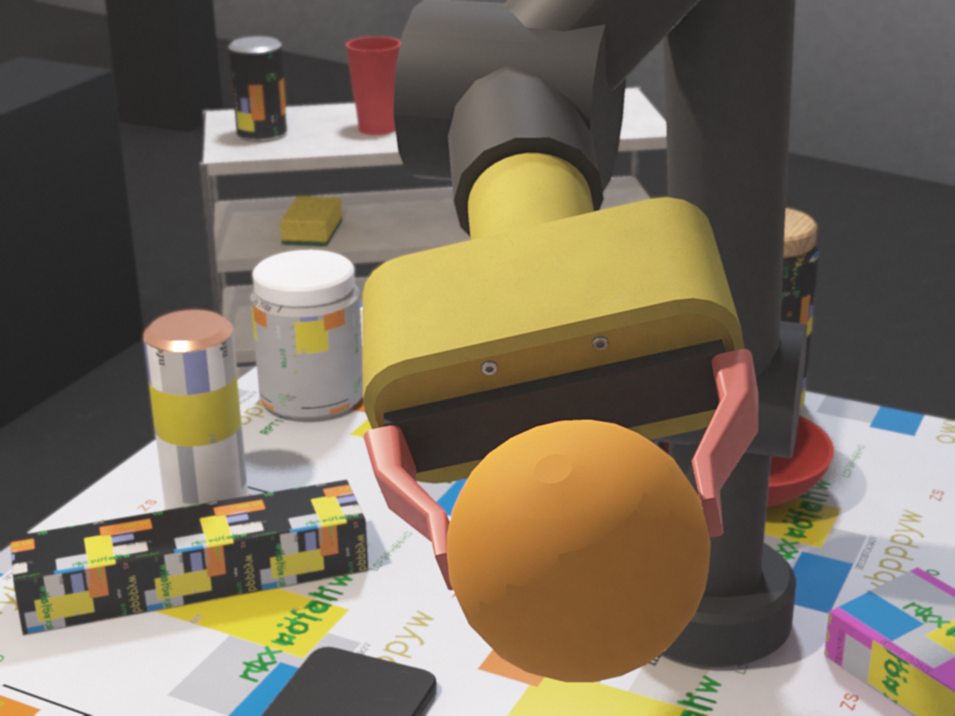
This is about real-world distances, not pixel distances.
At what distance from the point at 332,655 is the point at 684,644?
19.1 cm

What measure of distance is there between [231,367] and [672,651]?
0.311 m

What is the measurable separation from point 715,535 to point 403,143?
229 mm

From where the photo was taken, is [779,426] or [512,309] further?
[779,426]

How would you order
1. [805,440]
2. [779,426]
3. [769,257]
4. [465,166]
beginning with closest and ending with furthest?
[465,166]
[769,257]
[779,426]
[805,440]

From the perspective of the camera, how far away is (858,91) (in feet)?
12.349

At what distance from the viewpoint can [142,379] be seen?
9.252ft

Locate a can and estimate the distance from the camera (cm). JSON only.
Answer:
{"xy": [196, 408], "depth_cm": 90.5}

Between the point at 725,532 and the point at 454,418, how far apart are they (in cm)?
37.7

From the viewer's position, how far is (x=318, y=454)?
1.036 m

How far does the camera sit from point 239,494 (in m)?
0.948

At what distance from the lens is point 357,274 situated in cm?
325.2

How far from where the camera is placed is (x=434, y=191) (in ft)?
7.053

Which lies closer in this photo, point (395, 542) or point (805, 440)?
point (395, 542)

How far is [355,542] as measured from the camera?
0.898m

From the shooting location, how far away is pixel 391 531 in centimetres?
94.9

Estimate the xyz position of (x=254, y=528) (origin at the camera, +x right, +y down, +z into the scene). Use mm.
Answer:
(-130, 100, 884)

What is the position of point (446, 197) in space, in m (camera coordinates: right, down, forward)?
(-0.043, -0.225, 2.126)
